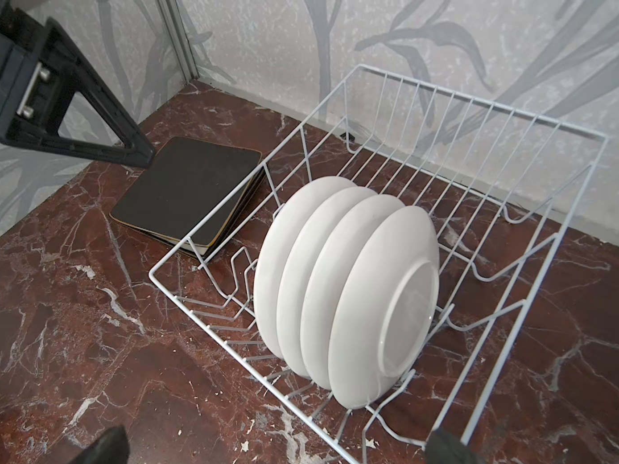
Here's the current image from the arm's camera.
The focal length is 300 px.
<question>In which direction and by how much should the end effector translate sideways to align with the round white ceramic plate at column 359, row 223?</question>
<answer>8 cm to the right, roughly.</answer>
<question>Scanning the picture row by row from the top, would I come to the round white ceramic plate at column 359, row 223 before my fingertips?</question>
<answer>Yes.</answer>
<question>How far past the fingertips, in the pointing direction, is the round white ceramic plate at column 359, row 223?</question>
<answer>The round white ceramic plate at column 359, row 223 is 19 cm ahead.</answer>
